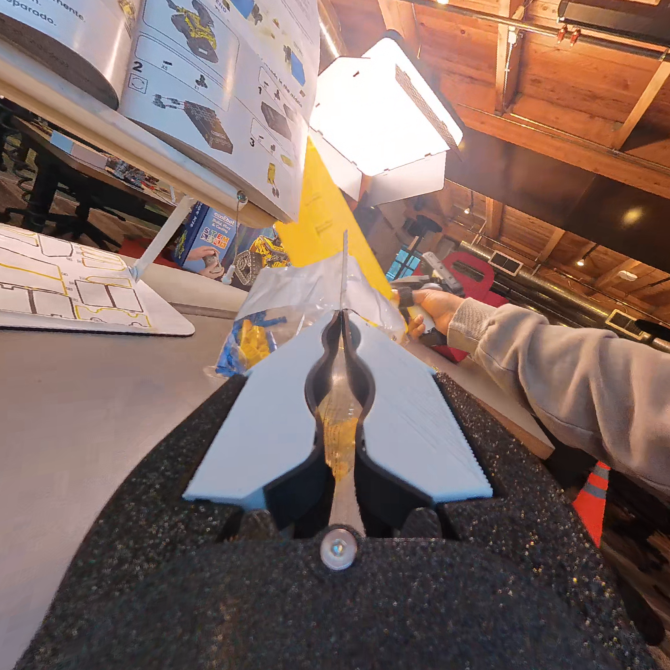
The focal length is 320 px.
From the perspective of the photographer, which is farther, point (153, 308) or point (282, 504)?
point (153, 308)

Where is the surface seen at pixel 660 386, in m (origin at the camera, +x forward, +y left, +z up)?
(0.330, -0.356, -0.058)

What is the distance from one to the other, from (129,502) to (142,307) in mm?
336

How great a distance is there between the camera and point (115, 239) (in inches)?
96.95

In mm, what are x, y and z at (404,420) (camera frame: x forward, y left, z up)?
(79, -18, -22)

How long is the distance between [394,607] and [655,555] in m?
4.292

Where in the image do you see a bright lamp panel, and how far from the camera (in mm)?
(379, 111), 573 mm

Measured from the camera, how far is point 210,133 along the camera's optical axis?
0.287 m

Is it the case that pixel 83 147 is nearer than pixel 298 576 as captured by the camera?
No

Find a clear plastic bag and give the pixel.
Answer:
[296, 292]

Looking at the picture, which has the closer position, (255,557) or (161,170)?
(255,557)

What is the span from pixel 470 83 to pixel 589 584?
5013mm

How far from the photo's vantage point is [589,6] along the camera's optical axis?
2060 millimetres

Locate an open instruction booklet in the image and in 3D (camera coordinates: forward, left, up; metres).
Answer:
(214,69), at (0.290, 0.103, 0.226)

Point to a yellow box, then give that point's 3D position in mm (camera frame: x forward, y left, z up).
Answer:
(325, 222), at (386, 10, 131)

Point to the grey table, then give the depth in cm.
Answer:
[70,420], 19.7 cm

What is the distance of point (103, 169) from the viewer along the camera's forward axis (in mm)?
1488

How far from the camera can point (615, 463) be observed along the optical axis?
36.2 cm

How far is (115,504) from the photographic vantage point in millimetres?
63

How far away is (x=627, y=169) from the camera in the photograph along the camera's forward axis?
3108mm

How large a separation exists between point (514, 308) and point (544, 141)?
13.421 ft

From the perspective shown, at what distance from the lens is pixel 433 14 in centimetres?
337.6
